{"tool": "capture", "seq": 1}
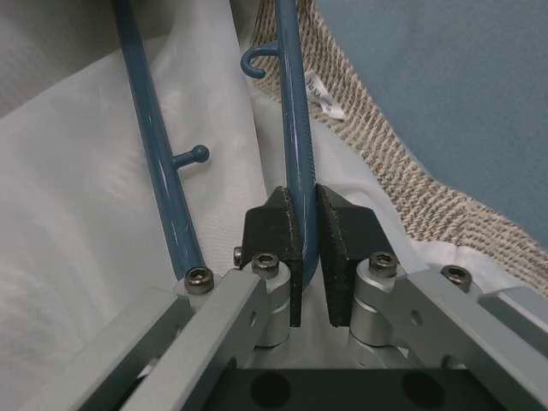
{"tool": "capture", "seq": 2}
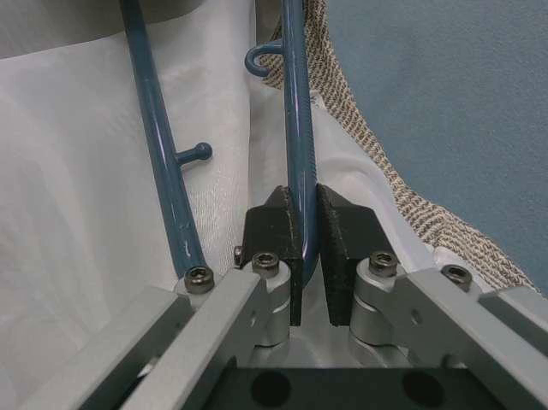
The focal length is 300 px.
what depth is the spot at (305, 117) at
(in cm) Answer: The distance from the camera to the spot at (305, 117) is 17.8 cm.
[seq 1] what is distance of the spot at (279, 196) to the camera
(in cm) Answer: The range from the camera to the spot at (279, 196) is 15.9 cm.
